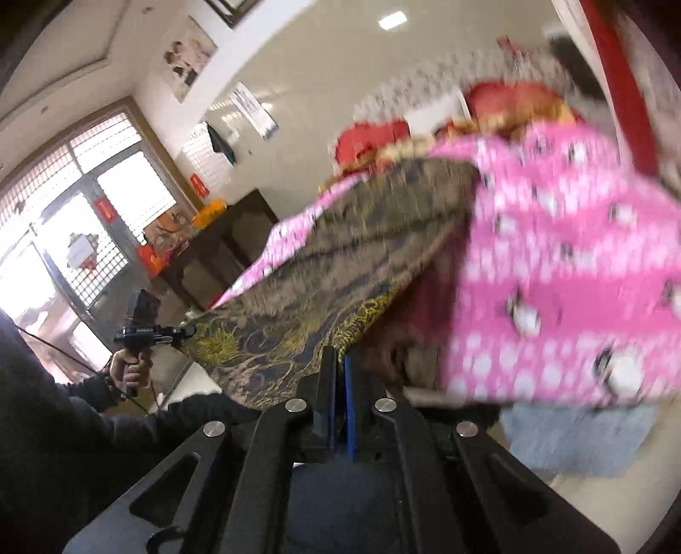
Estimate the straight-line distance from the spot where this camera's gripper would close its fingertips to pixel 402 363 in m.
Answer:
0.10

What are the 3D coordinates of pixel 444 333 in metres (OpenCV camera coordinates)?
(0.093, 0.043, 0.221)

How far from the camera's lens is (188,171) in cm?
226.9

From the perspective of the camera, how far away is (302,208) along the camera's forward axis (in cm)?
204.8

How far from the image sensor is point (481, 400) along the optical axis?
17.3cm

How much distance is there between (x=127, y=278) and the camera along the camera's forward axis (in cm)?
187.7

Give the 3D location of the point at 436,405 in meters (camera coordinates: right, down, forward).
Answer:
(0.074, 0.094, 0.181)

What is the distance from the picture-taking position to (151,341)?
0.39m

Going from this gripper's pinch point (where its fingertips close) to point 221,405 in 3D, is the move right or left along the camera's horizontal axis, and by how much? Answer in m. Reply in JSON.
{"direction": "left", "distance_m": 0.178}

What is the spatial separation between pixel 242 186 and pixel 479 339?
93.67 inches

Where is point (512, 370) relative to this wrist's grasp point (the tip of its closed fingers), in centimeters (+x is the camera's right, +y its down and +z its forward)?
(13.1, 2.9, 3.4)

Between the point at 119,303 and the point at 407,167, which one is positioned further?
the point at 119,303

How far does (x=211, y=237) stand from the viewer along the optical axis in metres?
1.75

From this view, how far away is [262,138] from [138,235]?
1581 millimetres

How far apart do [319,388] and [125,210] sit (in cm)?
294.2

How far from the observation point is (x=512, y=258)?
23.6cm

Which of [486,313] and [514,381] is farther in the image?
[486,313]

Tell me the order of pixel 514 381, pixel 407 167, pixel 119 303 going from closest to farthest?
pixel 514 381 < pixel 407 167 < pixel 119 303

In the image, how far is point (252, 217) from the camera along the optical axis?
7.526 feet

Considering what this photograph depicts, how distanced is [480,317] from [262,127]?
201.2 cm

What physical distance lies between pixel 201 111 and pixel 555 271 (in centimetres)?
260.0

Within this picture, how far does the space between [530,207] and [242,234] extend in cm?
261.6

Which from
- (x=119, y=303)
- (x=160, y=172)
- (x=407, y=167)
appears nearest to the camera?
(x=407, y=167)

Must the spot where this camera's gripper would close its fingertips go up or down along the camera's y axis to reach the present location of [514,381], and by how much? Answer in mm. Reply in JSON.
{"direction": "down", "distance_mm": 36}

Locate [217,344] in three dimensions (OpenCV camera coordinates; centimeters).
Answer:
(-19.0, 9.1, 36.6)

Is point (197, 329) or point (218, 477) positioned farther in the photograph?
point (197, 329)

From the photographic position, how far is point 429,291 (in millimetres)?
267
